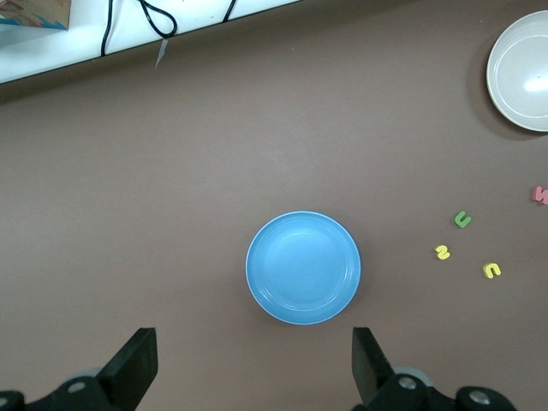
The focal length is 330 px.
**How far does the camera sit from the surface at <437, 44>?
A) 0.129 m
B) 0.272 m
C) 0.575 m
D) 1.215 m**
C

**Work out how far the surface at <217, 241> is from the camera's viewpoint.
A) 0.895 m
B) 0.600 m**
B

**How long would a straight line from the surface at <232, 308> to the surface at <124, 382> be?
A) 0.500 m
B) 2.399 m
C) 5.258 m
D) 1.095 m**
A

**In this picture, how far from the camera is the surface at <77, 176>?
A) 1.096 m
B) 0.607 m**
B

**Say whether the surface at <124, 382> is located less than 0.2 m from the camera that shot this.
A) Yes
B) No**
A

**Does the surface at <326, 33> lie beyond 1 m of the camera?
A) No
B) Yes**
A

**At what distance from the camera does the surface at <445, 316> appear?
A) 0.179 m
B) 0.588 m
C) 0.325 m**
B

